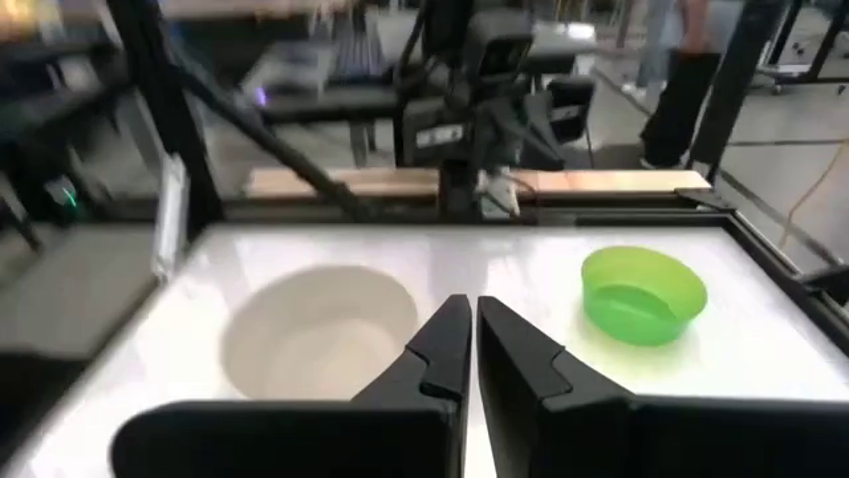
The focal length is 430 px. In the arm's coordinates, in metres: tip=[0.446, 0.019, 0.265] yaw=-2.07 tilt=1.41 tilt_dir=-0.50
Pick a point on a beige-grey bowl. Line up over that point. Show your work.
Beige-grey bowl: at (320, 347)
Where the gripper would land: below the image
Offset right in the image ≈ -0.111 m
Offset up in the image ≈ 0.216 m
Image right, in the arm's axes = (cos(yaw), sin(yaw)) = (cos(-2.07), sin(-2.07)) = (-0.479, -0.878)
Image up, in the arm's axes = (-sin(yaw), cos(yaw)) = (0.878, -0.479)
Move = offset right × image right + offset up × image up = -0.111 × (-0.479, -0.878) + 0.216 × (0.878, -0.479) = (0.243, -0.006) m
Goal = tip + move = (0.446, 0.019) + (0.243, -0.006) = (0.689, 0.013) m
Length of the move = √(0.243² + (-0.006)²) = 0.243 m
Lined up already (within 0.02 m)? 0.243 ≥ 0.02, so no
